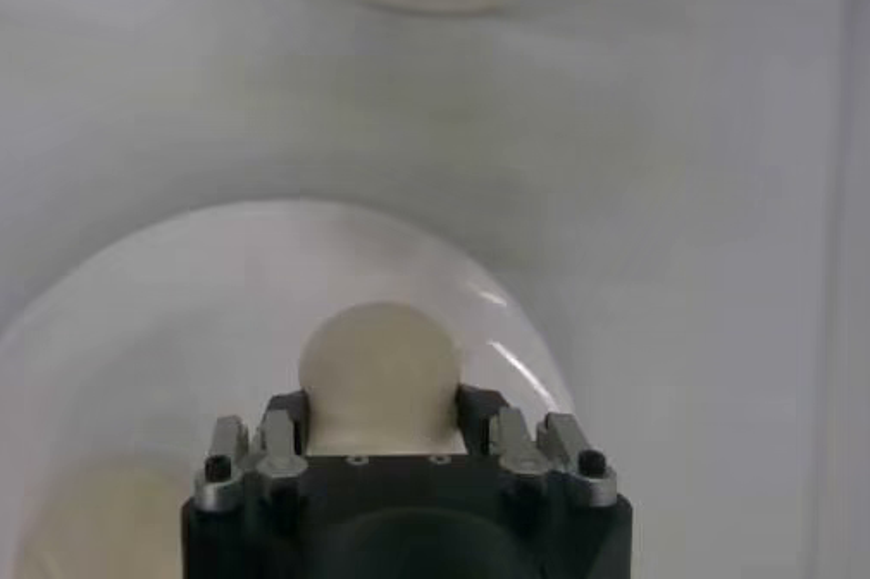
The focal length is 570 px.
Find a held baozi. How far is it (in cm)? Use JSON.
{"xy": [378, 373], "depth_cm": 22.6}
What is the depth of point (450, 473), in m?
0.156
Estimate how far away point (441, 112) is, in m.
0.293
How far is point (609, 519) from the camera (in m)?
0.146
